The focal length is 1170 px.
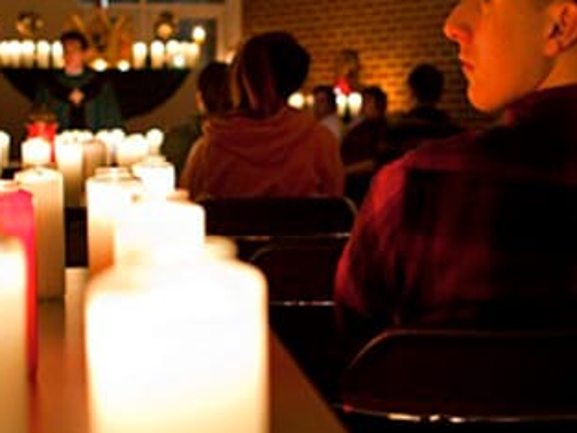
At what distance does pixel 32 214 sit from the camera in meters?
1.35

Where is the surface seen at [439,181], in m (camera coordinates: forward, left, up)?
(1.56, -0.20, 0.05)

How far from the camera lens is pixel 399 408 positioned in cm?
139

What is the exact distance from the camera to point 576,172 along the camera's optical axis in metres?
1.49

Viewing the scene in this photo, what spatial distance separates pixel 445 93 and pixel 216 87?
5790 mm

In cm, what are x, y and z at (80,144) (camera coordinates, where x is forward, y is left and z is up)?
(354, 64, 22)

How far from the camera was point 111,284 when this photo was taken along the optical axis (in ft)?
2.14

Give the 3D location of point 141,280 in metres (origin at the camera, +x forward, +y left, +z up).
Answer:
(0.65, 0.08, -0.04)

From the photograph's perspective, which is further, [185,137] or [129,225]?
[185,137]

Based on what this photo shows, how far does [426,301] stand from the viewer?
63.5 inches

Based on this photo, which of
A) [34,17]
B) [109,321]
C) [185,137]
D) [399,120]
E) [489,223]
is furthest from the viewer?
[34,17]

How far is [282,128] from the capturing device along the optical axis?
3.56 m

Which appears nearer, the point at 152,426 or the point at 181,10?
the point at 152,426

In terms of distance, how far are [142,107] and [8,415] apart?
9036mm

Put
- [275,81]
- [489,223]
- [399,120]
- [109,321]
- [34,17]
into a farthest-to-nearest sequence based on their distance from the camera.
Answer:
[34,17] > [399,120] > [275,81] > [489,223] > [109,321]

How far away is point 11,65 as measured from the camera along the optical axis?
9624 mm

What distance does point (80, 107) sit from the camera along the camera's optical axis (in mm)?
8555

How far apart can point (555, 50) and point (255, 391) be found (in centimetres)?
113

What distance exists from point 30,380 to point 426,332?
0.45m

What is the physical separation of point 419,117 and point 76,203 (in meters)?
2.53

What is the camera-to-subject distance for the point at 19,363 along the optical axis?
84cm

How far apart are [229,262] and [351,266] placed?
3.40 ft
